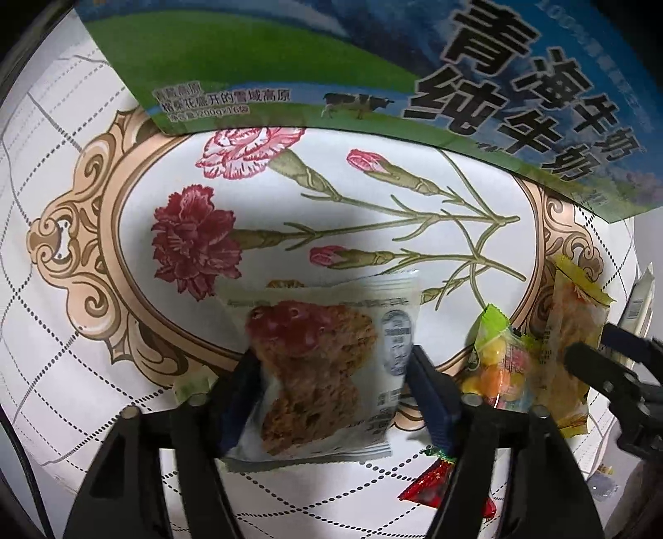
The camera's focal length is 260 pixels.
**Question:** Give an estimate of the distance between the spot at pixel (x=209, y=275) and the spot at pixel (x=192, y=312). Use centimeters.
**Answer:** The distance is about 1.9 cm.

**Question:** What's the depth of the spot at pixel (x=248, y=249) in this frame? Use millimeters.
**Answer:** Roughly 94 mm.

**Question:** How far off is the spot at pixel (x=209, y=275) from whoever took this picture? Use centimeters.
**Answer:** Depth: 9.6 cm.

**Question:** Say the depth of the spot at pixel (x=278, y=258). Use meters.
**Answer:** It's 0.096 m away.

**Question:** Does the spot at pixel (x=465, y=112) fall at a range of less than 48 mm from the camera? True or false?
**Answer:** false

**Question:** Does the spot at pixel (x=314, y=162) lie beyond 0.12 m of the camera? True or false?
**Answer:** false

